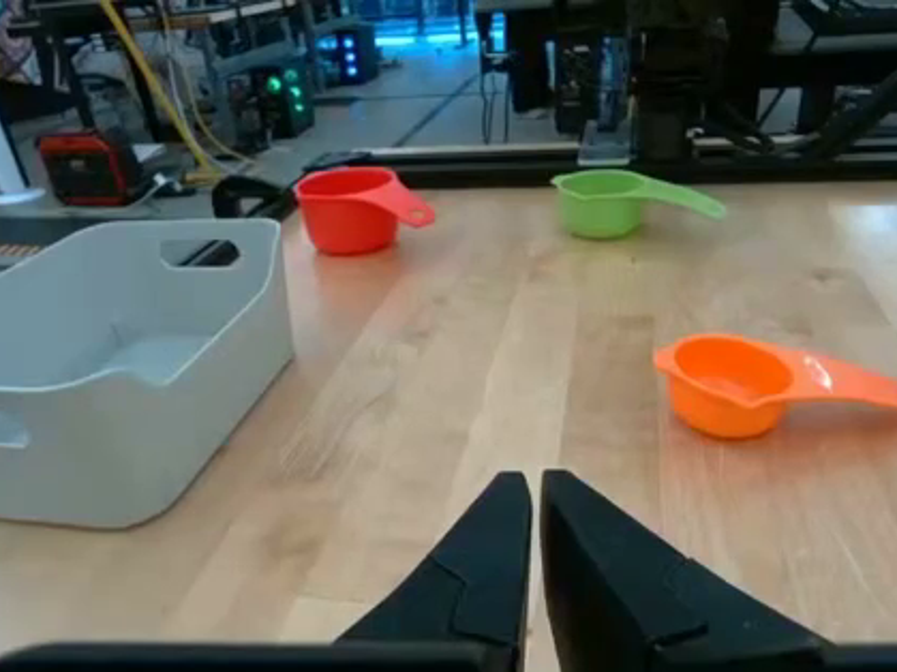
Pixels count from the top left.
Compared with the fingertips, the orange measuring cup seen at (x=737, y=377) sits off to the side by 0.121m right.
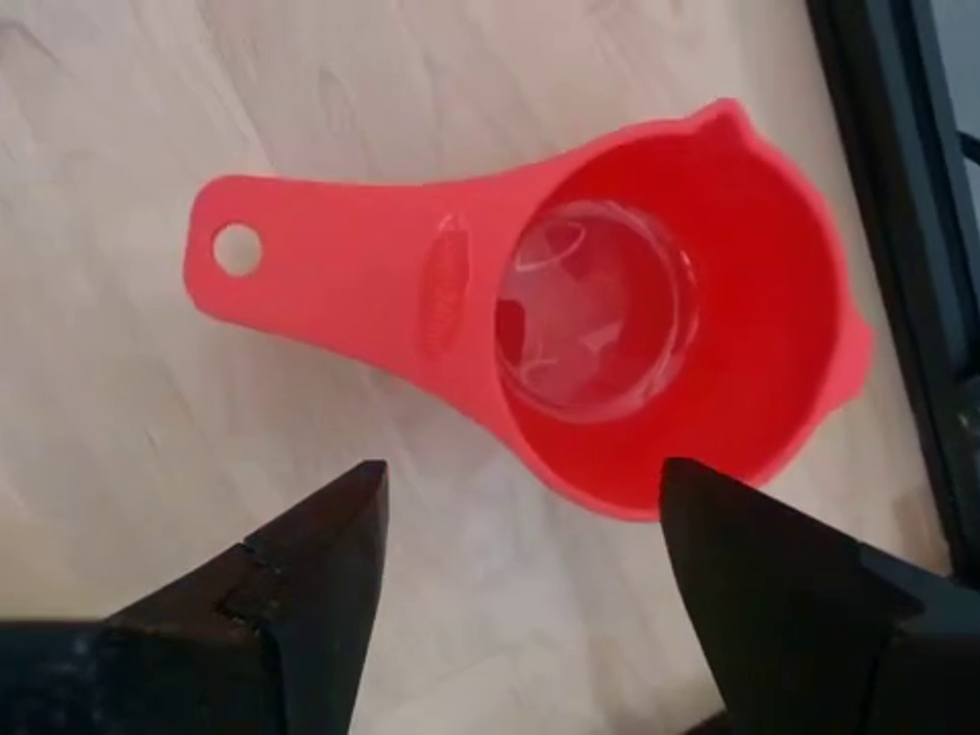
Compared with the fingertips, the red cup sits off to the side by 0.029m right.
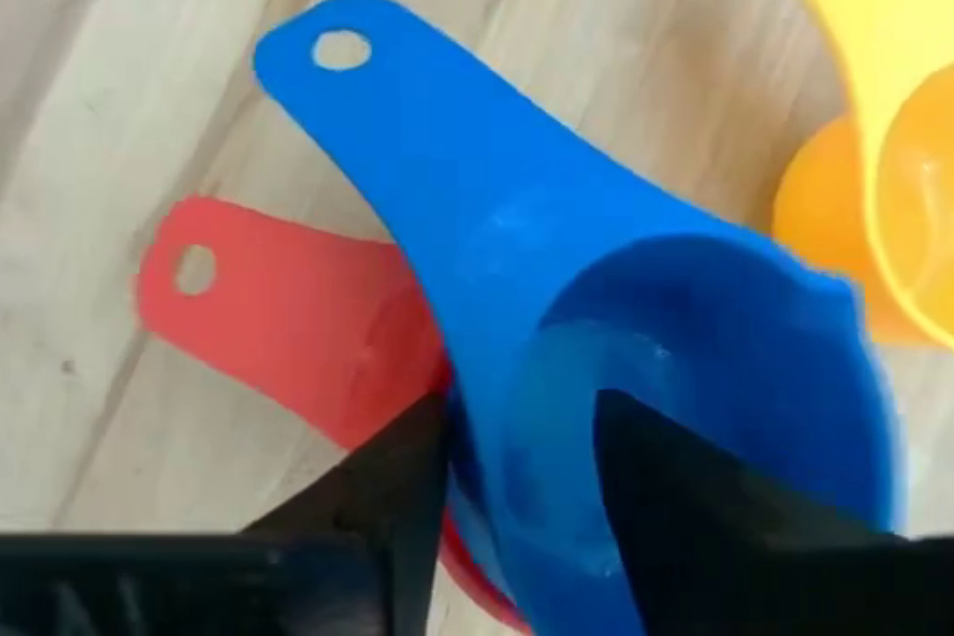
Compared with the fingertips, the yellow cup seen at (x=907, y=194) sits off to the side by 0.126m right.
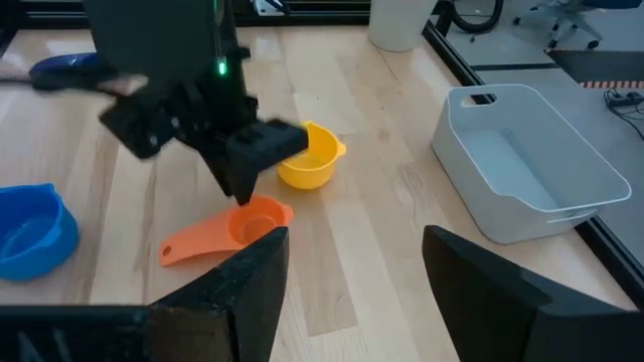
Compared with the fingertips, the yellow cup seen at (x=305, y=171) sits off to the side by 0.032m left.
